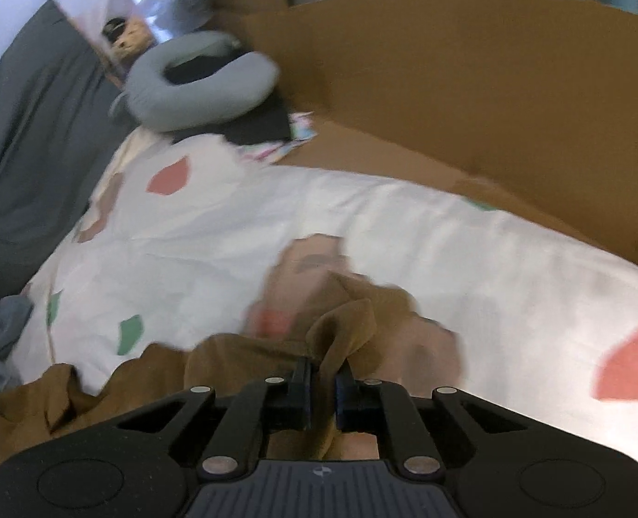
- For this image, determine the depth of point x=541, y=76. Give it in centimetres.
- 21.8 centimetres
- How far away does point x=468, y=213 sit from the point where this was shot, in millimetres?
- 304 millimetres
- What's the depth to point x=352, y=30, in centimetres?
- 38.1 centimetres
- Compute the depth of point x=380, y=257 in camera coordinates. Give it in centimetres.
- 29.5 centimetres
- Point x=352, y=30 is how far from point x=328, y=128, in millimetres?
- 198 millimetres
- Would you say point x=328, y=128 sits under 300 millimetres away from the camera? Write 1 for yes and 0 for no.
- 0
